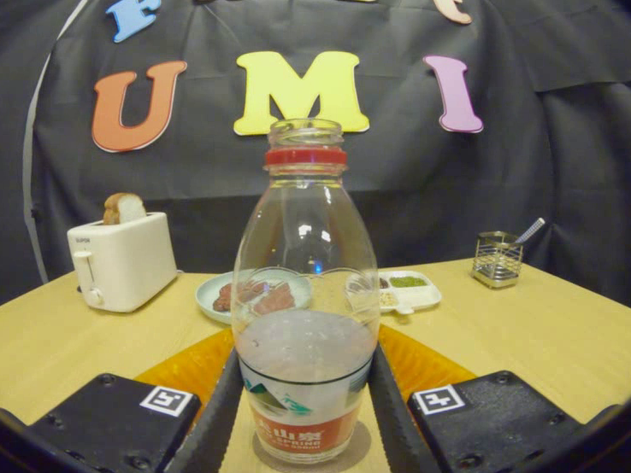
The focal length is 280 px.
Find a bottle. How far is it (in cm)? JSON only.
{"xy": [306, 281], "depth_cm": 9.2}
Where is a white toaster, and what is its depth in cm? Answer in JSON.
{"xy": [123, 258], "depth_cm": 35.7}
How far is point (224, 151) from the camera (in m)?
0.639
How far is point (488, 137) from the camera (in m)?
0.729
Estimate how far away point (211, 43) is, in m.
0.639
